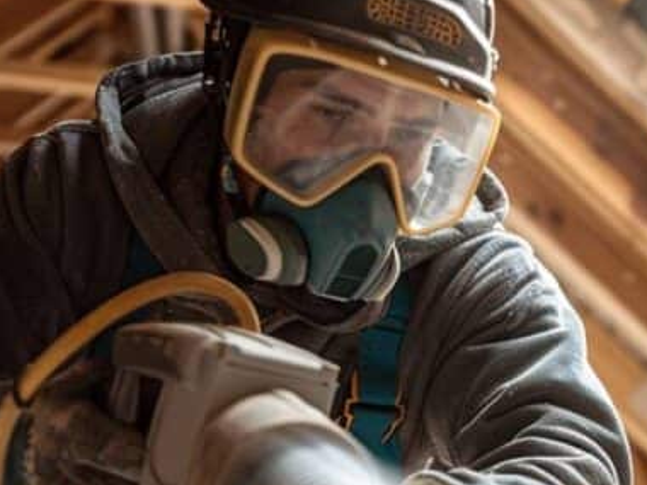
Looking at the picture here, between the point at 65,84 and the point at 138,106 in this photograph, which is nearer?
the point at 138,106

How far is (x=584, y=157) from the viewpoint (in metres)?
3.82

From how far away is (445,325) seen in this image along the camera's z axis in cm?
174

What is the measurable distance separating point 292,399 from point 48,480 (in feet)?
0.90

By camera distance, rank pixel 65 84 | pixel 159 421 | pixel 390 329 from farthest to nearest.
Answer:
pixel 65 84
pixel 390 329
pixel 159 421

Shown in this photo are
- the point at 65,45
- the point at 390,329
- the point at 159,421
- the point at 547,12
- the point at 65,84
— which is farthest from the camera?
the point at 65,45

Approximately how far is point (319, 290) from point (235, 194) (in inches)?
6.2

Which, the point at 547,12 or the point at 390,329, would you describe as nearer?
the point at 390,329

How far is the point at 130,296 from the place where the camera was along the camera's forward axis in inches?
50.5

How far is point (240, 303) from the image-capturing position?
133 centimetres

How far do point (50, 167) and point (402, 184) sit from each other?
44 cm

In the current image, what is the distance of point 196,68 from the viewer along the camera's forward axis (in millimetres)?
2054

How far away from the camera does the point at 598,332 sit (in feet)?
15.9

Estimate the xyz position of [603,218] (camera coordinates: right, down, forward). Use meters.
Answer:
(0.80, -0.07, 4.32)

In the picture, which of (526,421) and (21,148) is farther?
(21,148)

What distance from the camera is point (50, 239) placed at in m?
1.73

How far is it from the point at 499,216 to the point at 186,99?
411 mm

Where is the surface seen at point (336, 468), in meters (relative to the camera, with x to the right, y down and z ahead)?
(0.01, 0.14, 0.97)

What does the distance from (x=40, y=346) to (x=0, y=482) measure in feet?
1.32

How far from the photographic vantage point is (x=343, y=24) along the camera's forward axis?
1565 mm

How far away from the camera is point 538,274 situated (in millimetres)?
1796

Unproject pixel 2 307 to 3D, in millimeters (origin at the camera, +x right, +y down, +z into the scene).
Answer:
(-336, 70, 1666)

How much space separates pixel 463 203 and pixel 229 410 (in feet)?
2.15
